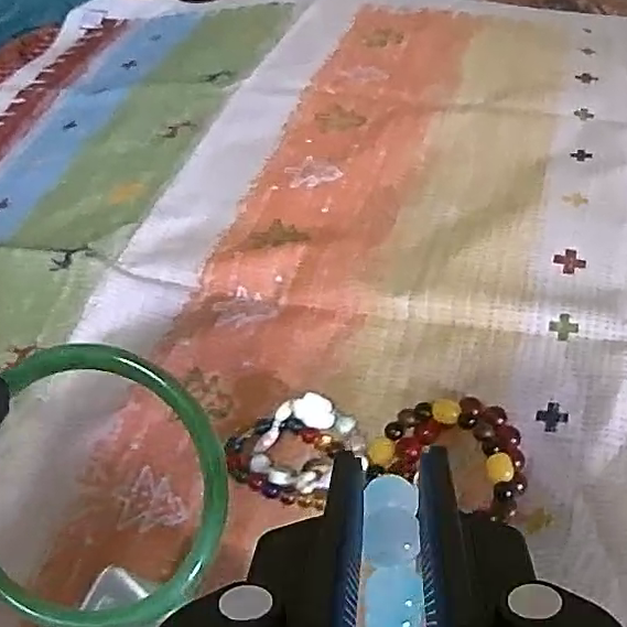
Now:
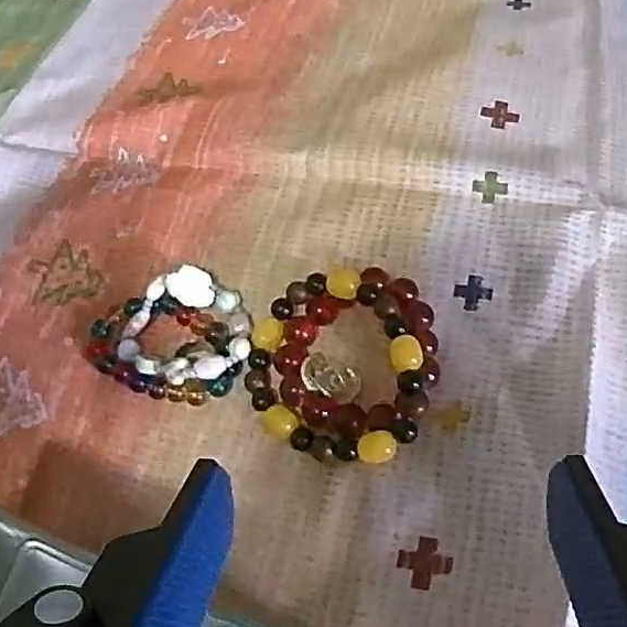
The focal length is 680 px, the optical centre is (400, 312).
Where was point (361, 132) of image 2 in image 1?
[454, 279]
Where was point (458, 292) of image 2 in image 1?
[540, 417]
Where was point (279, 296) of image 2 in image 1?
[391, 421]
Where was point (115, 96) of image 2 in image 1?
[230, 238]
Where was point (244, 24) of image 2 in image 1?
[342, 175]
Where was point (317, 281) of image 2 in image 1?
[424, 409]
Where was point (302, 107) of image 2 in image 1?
[400, 255]
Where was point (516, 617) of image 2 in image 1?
out of view
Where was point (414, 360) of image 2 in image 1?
[507, 473]
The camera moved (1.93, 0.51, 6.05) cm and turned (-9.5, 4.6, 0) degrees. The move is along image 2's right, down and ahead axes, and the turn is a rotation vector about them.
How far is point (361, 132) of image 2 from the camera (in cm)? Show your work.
Match in image 1: (454, 279)
Lens distortion: small
Corrected for the turn = (454, 279) rotated by (9.5, -4.6, 0) degrees = (400, 164)
Parallax in x = 400 − 361 = 39 px
Pixels from centre = 400 − 400 = 0 px
Depth = (focal length × move right − pixels from centre × move ahead) / parallax = (680 × 1.93 − 0 × 6.05) / 39 = (1312.4 − 0) / 39 = 1312.4 / 39 = 33.7 cm
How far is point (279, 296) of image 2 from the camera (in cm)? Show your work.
Match in image 1: (391, 421)
Lens distortion: small
Corrected for the turn = (391, 421) rotated by (9.5, -4.6, 0) degrees = (337, 307)
Parallax in x = 337 − 279 = 58 px
Pixels from centre = 337 − 400 = -63 px
Depth = (focal length × move right − pixels from centre × move ahead) / parallax = (680 × 1.93 − (-63) × 6.05) / 58 = (1312.4 − (-381.15)) / 58 = 1693.55 / 58 = 29.2 cm
